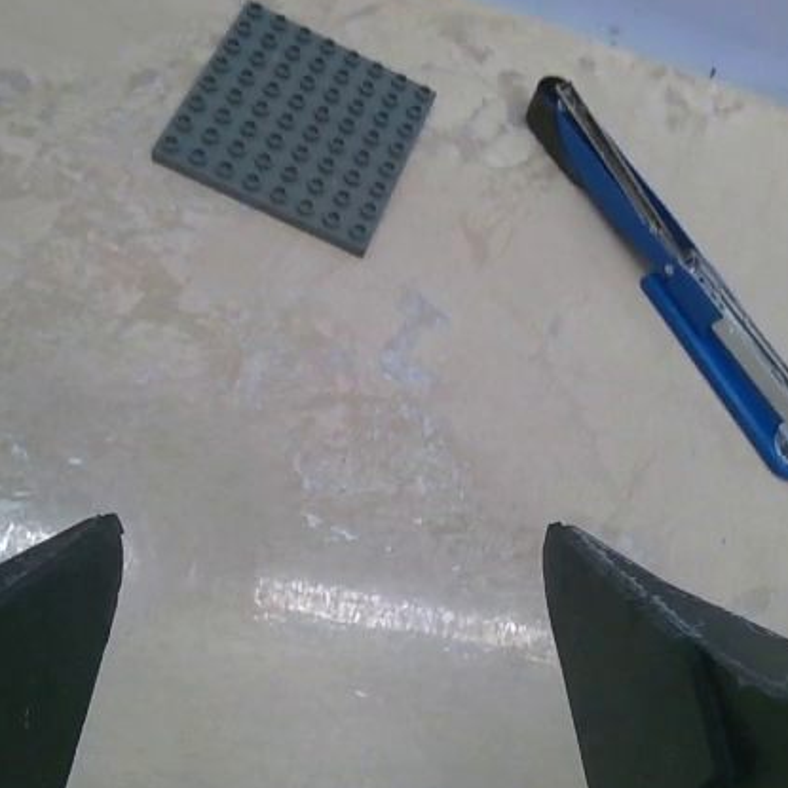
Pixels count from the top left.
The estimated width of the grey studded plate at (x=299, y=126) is 13 centimeters.
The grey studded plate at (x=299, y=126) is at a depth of 42 centimeters.
